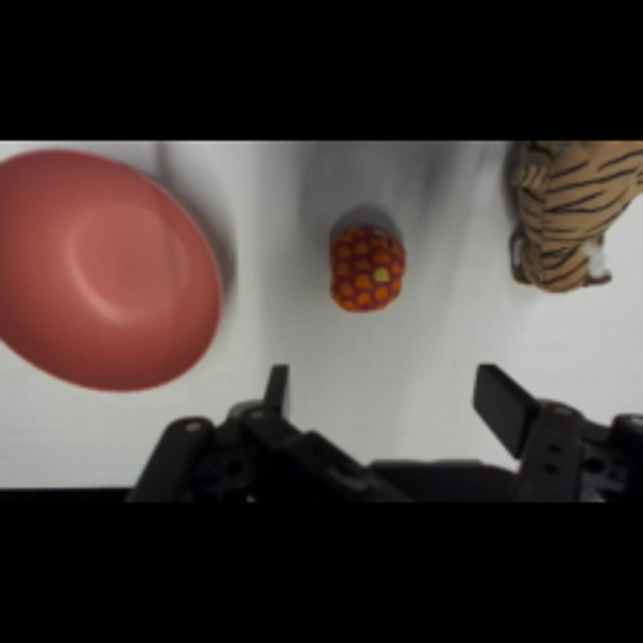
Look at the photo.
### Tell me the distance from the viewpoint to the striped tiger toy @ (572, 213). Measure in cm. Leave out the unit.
22.4

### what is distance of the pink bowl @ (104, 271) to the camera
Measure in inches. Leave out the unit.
11.5

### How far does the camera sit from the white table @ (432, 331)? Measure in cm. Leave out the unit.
32.4

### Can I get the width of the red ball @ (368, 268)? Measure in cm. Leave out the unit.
5.2

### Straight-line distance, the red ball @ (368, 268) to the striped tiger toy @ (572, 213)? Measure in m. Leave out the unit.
0.134

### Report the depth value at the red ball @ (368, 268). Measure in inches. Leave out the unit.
9.9

